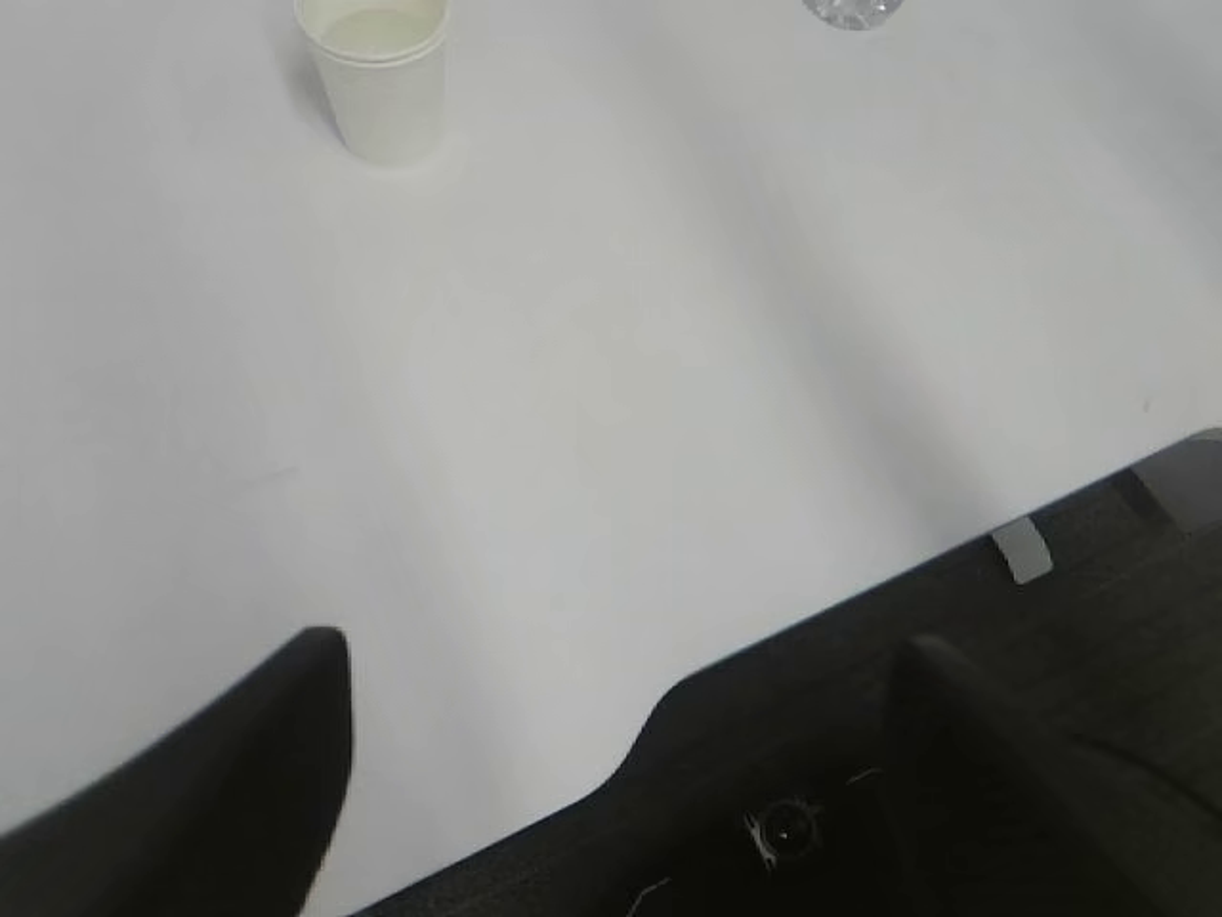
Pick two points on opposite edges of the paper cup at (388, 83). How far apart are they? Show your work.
Real size ≈ 5.4 cm
Edge pixels: (321, 83), (443, 83)
Size in the image = 443 - 321 = 122 px
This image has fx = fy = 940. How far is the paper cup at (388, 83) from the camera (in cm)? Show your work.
Distance from the camera = focal length · real size / size in the image = 940 · 5.4 / 122 = 41.6 cm
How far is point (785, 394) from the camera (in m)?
0.45
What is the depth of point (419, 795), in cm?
35.6
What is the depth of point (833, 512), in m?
0.42
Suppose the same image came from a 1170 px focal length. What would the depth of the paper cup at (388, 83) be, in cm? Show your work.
Distance from the camera = focal length · real size / size in the image = 1170 · 5.4 / 122 = 51.8 cm
